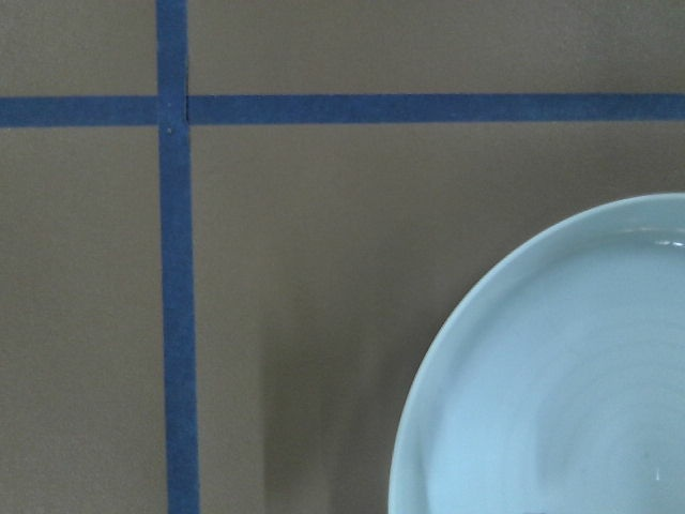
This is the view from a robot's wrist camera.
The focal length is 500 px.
[request] How far off is the surface at column 99, row 267 from whoever took this picture (meters)? Answer in a sentence.
[reply] It's roughly 0.167 m from the lens.
[request] Range to the surface at column 431, row 162 (meters)? Tell me briefly.
[reply] About 0.177 m from the camera.
[request] How far apart, point to point, are the surface at column 10, row 436 and the surface at column 99, row 267 (meters)? Tell me briefly.
[reply] Somewhere around 0.062 m.
[request] How far away does the surface at column 110, row 174 sit from the point where this was shot (meters)? Answer in a sentence.
[reply] It's about 0.168 m away.
[request] Can you tell how far the surface at column 270, row 129 is from the camera (meters)? Tell me briefly.
[reply] Looks like 0.173 m.
[request] Tell me how far into the scene the surface at column 74, row 142 sits, measured from the camera. Answer in meters. Tell me briefly.
[reply] About 0.168 m from the camera.
